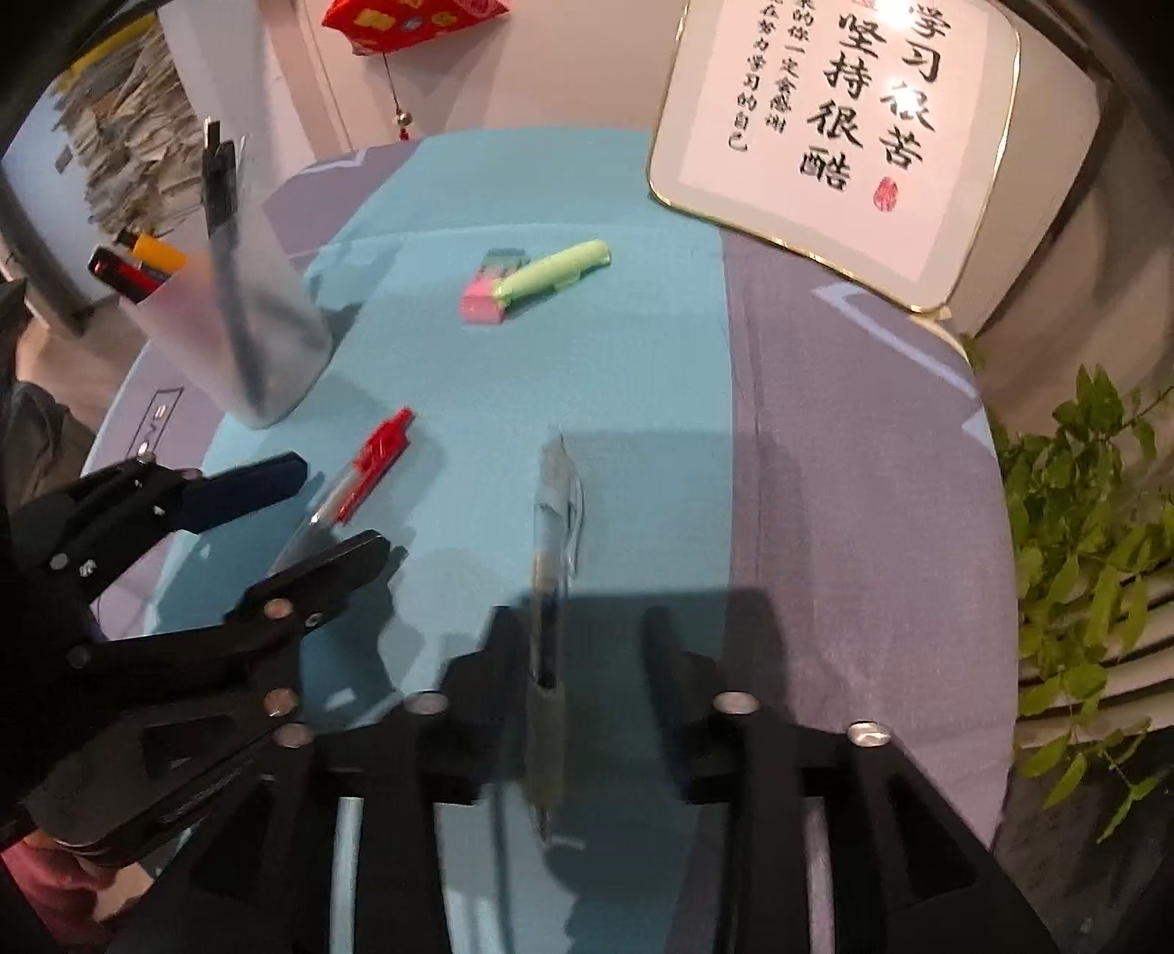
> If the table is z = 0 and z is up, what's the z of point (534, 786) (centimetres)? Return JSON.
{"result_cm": 0.0}
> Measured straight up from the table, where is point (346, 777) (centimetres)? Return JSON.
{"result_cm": 7.5}
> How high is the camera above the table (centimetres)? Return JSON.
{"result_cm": 14.4}
